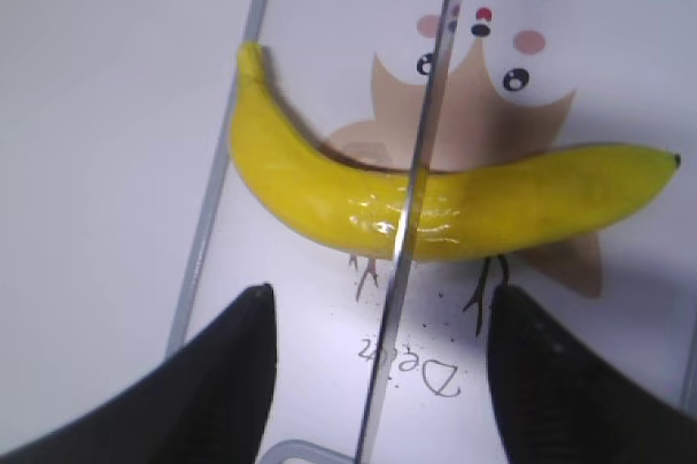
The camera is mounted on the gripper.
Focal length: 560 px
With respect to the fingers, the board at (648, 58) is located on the right.
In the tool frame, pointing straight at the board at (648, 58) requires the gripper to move up.
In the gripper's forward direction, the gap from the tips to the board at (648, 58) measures 15 centimetres.
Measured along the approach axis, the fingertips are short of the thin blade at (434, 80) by 16 centimetres.
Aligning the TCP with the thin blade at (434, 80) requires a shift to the right.
